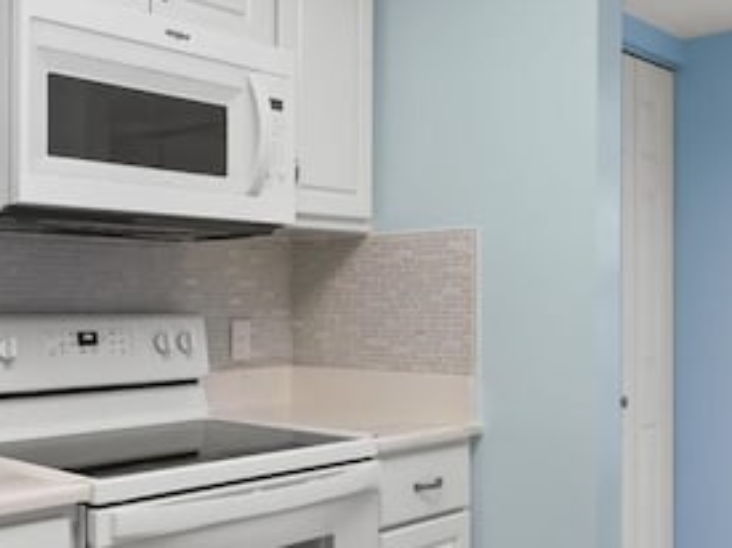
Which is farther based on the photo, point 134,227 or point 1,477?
point 134,227

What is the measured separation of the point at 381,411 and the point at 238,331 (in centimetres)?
45

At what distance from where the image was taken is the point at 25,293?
214 centimetres

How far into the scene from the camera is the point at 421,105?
8.54ft

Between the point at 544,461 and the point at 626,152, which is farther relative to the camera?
the point at 626,152

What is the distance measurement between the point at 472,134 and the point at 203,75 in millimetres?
756

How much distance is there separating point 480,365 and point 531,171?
486 millimetres

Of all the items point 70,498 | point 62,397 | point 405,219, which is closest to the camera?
point 70,498

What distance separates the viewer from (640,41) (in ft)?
11.7

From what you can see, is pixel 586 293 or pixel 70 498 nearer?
pixel 70 498

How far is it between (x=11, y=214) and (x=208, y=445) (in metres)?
0.65

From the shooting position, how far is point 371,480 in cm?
204

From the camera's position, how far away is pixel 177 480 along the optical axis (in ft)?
5.40

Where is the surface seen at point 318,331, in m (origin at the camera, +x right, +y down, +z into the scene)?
(-0.14, 0.17, 2.78)

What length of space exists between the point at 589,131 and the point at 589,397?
1.98 ft

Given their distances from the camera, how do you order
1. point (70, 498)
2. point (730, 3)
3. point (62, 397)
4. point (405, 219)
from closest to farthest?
point (70, 498), point (62, 397), point (405, 219), point (730, 3)

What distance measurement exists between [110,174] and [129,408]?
664 mm

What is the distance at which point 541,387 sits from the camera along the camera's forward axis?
2.37m

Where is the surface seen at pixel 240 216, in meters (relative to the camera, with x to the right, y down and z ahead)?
(-0.28, -0.12, 2.12)

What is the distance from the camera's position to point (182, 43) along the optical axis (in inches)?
78.8

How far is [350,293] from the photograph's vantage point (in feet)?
8.93

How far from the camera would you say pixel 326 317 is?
2768 mm

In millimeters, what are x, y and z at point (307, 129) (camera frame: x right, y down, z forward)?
(-154, -363, 2477)
